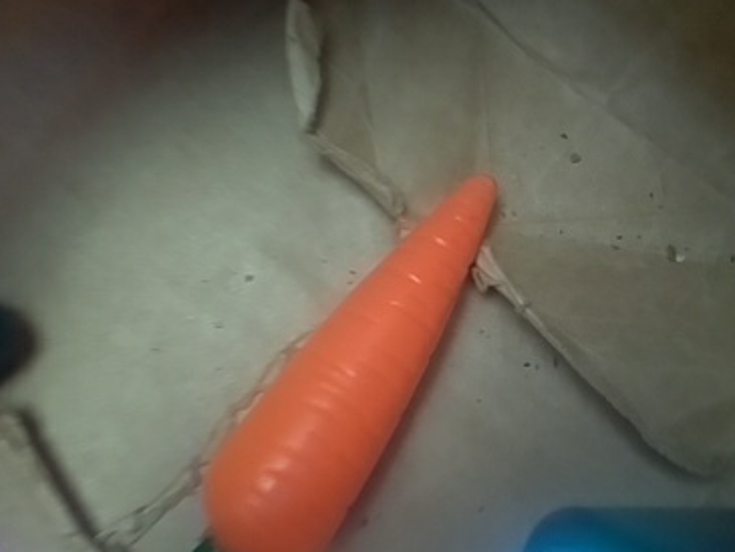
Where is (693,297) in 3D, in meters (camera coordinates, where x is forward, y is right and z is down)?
(0.158, 0.072, 0.005)

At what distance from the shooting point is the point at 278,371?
5.94 inches

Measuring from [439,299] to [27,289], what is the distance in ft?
0.321

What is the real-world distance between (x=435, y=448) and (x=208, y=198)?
7.9cm

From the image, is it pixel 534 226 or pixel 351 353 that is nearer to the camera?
pixel 351 353

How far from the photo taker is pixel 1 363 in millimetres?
147

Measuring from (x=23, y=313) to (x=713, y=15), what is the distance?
0.545 ft

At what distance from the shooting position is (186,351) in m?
0.153

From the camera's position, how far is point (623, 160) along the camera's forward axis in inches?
6.54

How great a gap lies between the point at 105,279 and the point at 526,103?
108 mm

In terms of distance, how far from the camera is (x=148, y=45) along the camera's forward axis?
159 mm

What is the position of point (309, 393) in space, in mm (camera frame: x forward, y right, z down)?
(131, -11, 23)

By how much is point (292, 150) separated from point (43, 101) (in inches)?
2.38

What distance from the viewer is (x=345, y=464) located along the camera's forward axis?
130 mm

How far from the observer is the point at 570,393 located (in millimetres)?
156

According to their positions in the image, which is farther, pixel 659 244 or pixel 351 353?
pixel 659 244

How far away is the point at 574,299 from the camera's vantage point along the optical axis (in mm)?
156

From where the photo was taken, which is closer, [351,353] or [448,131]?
[351,353]

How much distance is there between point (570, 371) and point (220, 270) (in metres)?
0.083

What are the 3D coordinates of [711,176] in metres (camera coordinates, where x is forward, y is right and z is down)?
(0.165, 0.078, -0.022)

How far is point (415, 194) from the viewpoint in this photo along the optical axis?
161 mm
